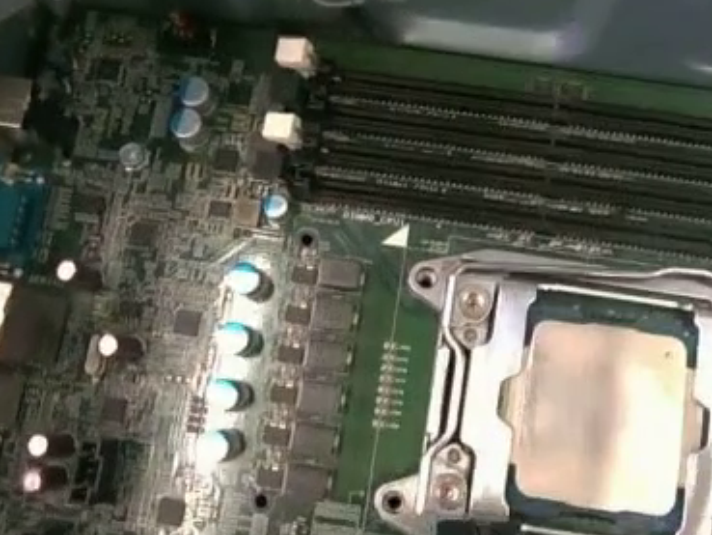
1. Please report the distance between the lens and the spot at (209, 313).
The spot at (209, 313) sits about 200 millimeters away.
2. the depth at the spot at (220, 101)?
It's roughly 210 millimeters from the lens.
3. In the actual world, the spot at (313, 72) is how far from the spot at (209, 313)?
About 67 millimeters apart.
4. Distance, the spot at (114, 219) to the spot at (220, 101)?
Roughly 42 millimeters in a straight line.
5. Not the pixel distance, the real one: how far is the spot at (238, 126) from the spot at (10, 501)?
approx 109 millimeters
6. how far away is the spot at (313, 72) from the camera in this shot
195 millimeters, roughly.
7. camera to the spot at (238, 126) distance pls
Somewhere near 208 millimeters.
